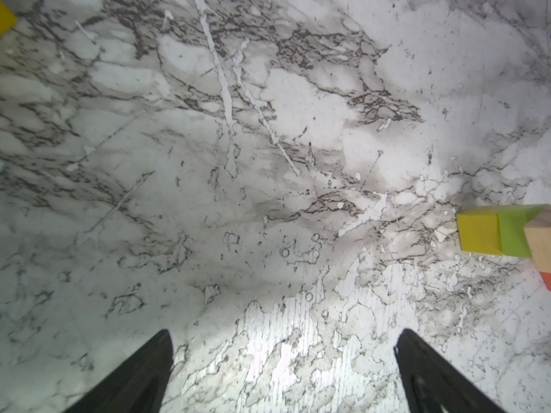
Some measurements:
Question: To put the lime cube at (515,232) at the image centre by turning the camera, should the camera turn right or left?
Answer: right

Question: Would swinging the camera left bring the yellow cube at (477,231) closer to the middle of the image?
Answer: no

